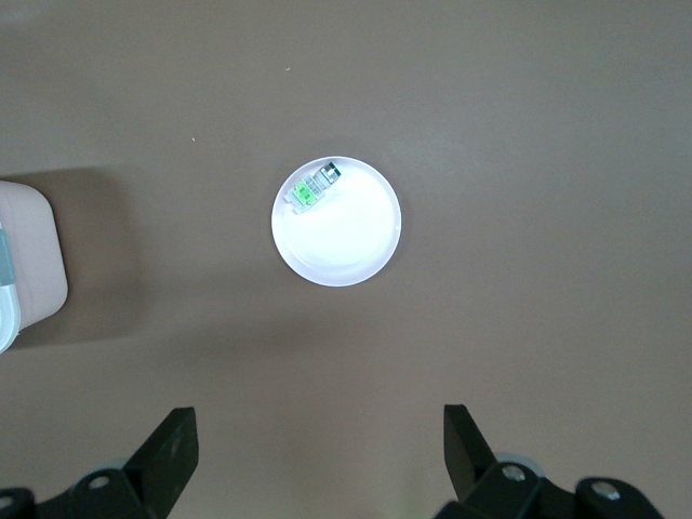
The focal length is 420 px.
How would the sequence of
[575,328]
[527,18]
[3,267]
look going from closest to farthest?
[3,267] → [527,18] → [575,328]

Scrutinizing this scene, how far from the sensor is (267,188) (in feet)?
1.991

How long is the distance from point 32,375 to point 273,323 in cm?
38.8

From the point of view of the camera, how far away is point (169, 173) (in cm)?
60.4

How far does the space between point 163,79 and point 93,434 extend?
21.89 inches

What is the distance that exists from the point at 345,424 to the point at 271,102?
496mm

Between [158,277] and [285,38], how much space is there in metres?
0.391

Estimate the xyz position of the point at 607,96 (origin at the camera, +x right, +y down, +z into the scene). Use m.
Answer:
(0.366, -0.233, 0.586)

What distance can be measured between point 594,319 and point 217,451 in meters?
0.619

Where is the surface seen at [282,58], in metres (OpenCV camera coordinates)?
(-0.092, -0.283, 0.582)

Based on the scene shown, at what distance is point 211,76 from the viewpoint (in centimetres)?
58.6

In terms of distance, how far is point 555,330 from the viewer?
632 mm

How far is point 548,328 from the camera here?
0.631m

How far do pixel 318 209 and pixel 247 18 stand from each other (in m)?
0.280

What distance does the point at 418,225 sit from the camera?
0.612 metres

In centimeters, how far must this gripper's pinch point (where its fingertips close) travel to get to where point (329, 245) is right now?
45.9

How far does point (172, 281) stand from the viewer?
24.63 inches

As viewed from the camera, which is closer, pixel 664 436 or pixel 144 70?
pixel 144 70

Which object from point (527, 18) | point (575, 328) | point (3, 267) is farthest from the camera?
point (575, 328)

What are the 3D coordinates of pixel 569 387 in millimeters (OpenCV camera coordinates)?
(343, 196, 644)

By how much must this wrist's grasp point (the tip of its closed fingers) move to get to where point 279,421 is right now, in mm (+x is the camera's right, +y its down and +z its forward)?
(-97, 191, 490)

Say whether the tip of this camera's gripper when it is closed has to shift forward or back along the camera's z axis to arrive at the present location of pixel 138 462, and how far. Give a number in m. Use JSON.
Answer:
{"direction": "back", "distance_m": 0.049}

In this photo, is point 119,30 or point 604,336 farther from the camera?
point 604,336

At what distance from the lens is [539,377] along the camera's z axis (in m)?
0.642

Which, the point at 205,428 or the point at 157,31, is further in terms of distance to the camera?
the point at 205,428

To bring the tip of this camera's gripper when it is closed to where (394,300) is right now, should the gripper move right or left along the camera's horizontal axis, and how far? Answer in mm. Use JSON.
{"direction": "right", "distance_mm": 79}

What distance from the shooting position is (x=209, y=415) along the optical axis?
2.143ft
